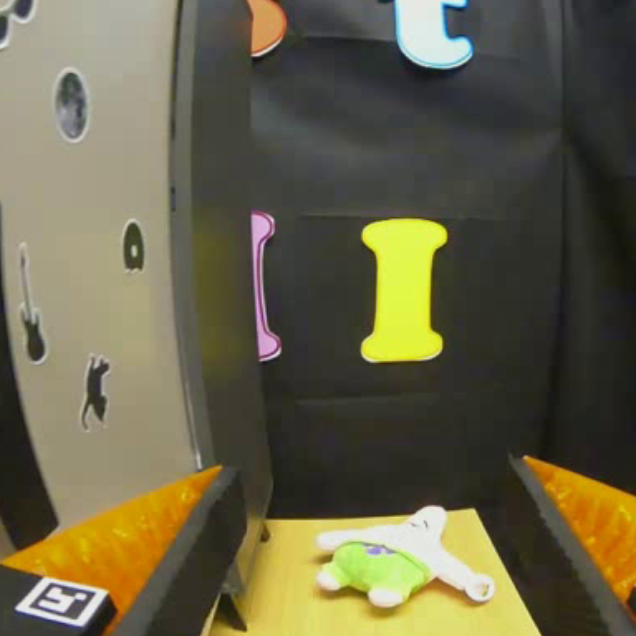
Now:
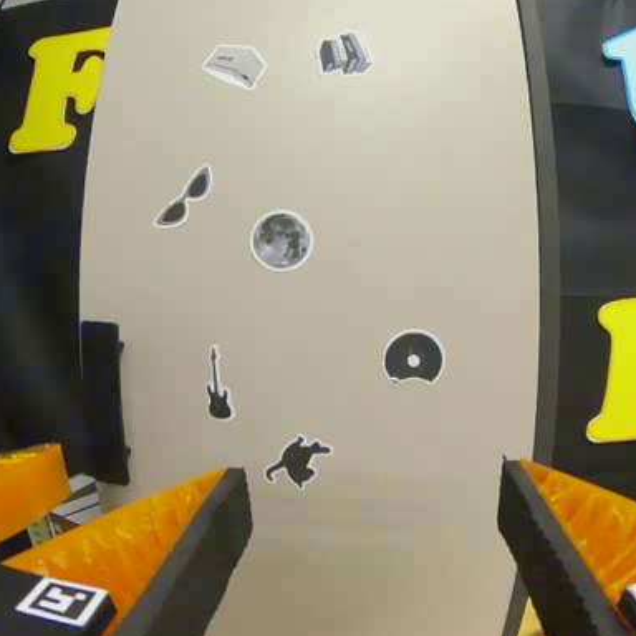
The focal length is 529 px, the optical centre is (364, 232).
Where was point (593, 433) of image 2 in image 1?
[368, 352]
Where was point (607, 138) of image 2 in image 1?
[375, 69]
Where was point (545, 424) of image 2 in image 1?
[180, 309]
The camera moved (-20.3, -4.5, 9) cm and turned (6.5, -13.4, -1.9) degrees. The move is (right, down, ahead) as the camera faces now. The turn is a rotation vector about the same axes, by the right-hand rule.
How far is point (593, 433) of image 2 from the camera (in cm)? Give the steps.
In image 1: (368, 352)
Lens distortion: too large to triangulate
Estimated depth ≈ 87.5 cm
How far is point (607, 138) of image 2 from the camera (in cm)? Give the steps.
In image 1: (375, 69)
Lens distortion: too large to triangulate
Estimated depth ≈ 92.2 cm
